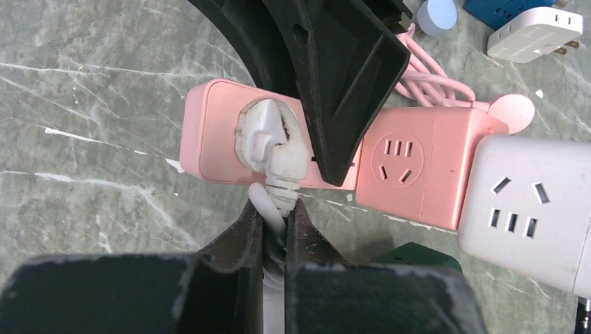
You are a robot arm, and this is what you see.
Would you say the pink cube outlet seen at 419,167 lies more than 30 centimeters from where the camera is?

No.

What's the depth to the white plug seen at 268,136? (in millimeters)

122 millimeters.

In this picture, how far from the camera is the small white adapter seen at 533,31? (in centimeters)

27.4 centimeters.

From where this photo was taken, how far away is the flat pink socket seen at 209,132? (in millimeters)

122 millimeters.

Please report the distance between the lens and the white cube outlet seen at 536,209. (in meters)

0.114 meters.

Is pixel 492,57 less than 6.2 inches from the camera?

No.

